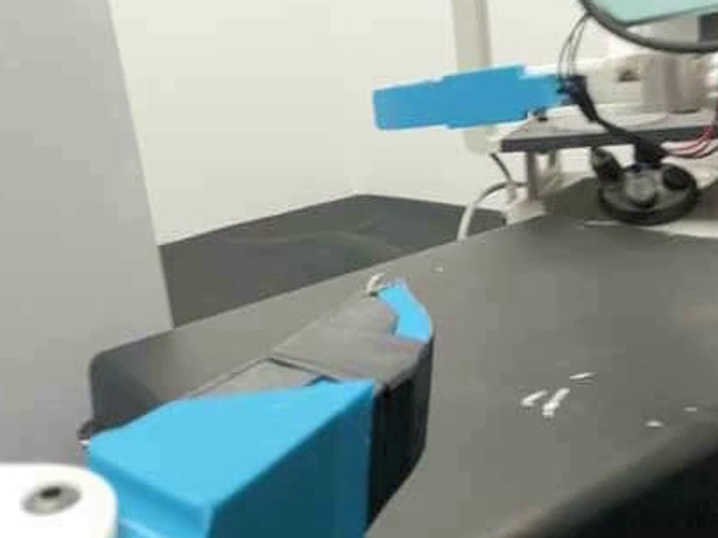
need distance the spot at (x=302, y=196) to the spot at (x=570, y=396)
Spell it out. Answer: One hundred twenty-three centimetres
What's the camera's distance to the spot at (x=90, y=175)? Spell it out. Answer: Forty-five centimetres
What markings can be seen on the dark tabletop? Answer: A few small white marks or flecks
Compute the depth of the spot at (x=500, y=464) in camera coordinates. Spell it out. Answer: Twenty-eight centimetres
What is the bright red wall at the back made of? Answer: The wall at the back is a pale off-white, not bright red.
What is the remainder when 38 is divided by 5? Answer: The remainder is 3, because 5 times 7 is 35.
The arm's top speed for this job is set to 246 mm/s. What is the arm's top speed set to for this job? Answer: 246 mm/s
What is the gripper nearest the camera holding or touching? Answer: No clear object, just a small pale bit at its tip
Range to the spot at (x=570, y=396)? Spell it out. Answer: Thirty-two centimetres
